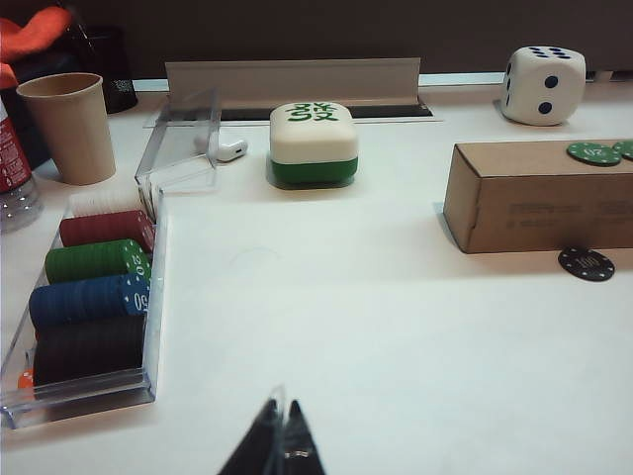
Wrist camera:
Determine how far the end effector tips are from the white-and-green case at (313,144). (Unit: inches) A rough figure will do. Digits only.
14
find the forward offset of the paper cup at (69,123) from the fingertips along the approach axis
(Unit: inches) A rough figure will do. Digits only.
14
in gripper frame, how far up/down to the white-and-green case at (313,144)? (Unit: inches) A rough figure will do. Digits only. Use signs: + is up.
-2
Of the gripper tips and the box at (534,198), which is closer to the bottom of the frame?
The gripper tips.
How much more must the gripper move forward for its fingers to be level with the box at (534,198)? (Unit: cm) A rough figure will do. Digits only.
24
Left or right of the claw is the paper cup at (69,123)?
left
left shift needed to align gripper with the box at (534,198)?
Nope.
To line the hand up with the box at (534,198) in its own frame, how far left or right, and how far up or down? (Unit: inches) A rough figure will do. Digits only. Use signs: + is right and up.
(6, -2)
